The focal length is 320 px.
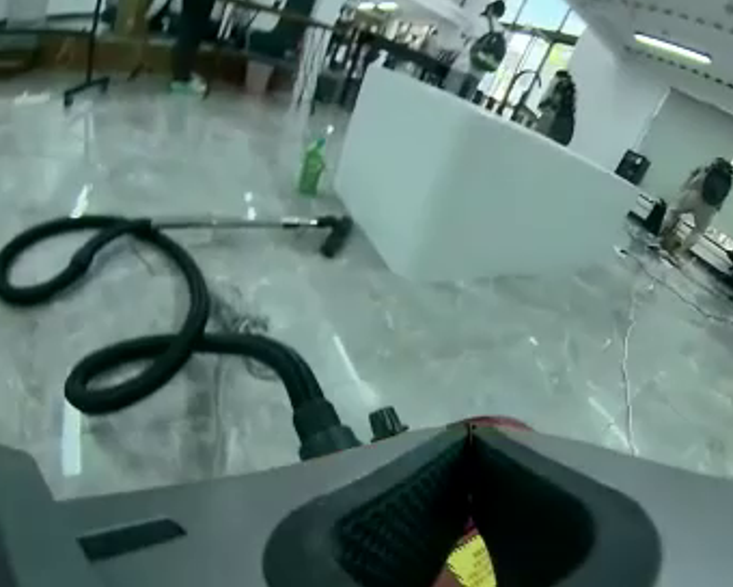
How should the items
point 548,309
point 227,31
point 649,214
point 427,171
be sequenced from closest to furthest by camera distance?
point 427,171 → point 548,309 → point 227,31 → point 649,214

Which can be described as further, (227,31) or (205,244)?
(227,31)

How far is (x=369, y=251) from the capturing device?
119.2cm

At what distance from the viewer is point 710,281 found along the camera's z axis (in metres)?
2.660

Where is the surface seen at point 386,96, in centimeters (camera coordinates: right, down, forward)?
(4.1, -71.7, 107.9)

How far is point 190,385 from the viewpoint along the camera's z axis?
0.656 metres

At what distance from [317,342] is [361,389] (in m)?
0.163

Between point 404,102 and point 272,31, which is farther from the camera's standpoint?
point 272,31

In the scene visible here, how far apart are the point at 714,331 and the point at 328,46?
14.683 feet

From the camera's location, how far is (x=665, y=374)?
0.956 m

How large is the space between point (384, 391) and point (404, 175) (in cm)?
66.3

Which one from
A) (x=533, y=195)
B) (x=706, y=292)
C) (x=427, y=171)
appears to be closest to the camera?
(x=427, y=171)

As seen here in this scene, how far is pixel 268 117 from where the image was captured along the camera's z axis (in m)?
2.313

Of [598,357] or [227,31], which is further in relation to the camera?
[227,31]

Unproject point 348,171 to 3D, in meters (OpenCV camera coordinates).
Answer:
(-0.096, -0.528, 1.398)

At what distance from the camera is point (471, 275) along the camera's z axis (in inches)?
46.79

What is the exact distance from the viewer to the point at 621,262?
199.6 cm

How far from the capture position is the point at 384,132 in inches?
43.45

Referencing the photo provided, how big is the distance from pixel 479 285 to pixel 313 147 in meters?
0.882

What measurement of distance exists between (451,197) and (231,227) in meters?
0.680

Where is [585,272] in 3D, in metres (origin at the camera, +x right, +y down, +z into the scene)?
(1.252, -0.103, 1.587)

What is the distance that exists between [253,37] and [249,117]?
166.7 centimetres

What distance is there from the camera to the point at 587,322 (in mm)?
1148
